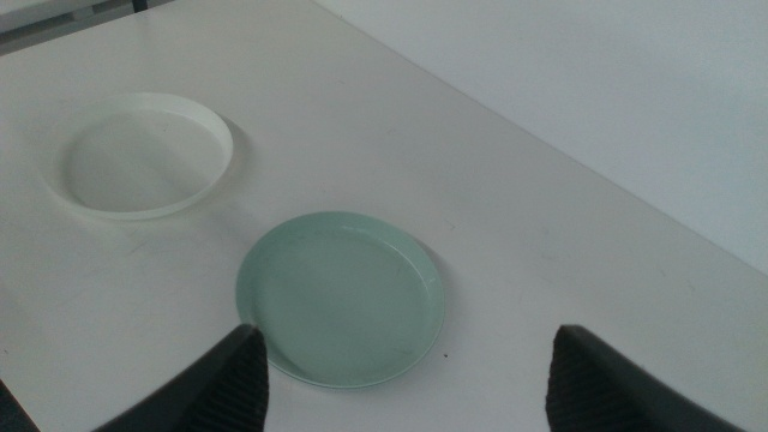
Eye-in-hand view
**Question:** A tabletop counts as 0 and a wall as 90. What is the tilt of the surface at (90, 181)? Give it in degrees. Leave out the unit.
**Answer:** 0

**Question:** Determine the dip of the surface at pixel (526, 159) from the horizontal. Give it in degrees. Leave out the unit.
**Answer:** 0

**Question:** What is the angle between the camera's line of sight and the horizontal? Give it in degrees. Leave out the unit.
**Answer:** 49

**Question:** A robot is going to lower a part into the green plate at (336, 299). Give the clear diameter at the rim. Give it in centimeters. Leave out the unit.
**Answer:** 17.3

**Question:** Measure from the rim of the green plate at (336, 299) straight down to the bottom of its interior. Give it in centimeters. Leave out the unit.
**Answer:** 1.3

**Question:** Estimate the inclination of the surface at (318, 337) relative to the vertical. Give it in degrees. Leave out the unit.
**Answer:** 89

